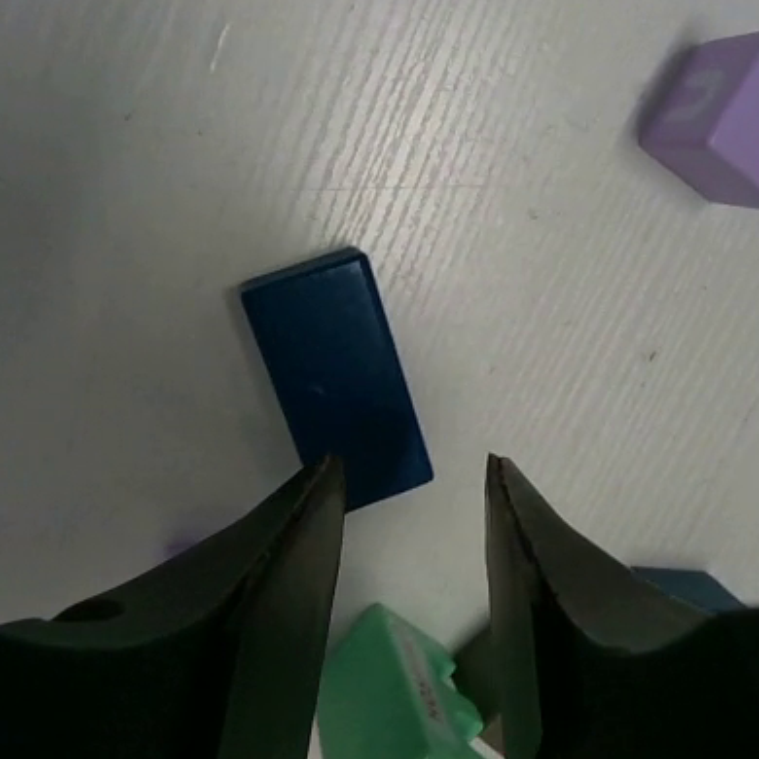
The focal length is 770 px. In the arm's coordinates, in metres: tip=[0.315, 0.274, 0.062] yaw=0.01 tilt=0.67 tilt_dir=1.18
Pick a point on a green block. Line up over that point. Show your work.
Green block: at (405, 726)
Where the gripper would land: (373, 418)
Error right in the picture ≈ -0.001 m
Error up in the picture ≈ -0.061 m
Picture right, in the arm's axes = (cos(yaw), sin(yaw)) = (cos(0.01), sin(0.01)) = (1.000, 0.010)
Picture up, in the arm's axes = (-sin(yaw), cos(yaw)) = (-0.010, 1.000)
Move = error right · picture right + error up · picture up = -0.001 · (1.000, 0.010) + (-0.061) · (-0.010, 1.000) = (0.000, -0.061) m
Target = tip + move = (0.315, 0.274) + (0.000, -0.061) = (0.315, 0.213) m
Distance to move = √(0.000² + (-0.061)²) = 0.061 m
Lined up before the move (within 0.02 m)? 0.061 ≥ 0.02, so no
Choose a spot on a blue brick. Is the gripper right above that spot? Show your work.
Blue brick: at (337, 378)
Where the gripper would land: (373, 418)
Error right in the picture ≈ -0.008 m
Error up in the picture ≈ 0.010 m
Picture right, in the arm's axes = (cos(yaw), sin(yaw)) = (cos(0.01), sin(0.01)) = (1.000, 0.010)
Picture up, in the arm's axes = (-sin(yaw), cos(yaw)) = (-0.010, 1.000)
Move = error right · picture right + error up · picture up = -0.008 · (1.000, 0.010) + 0.010 · (-0.010, 1.000) = (-0.008, 0.010) m
Target = tip + move = (0.315, 0.274) + (-0.008, 0.010) = (0.307, 0.284) m
Distance to move = √((-0.008)² + 0.010²) = 0.013 m
Lined up (within 0.02 m)? 0.013 < 0.02, so yes
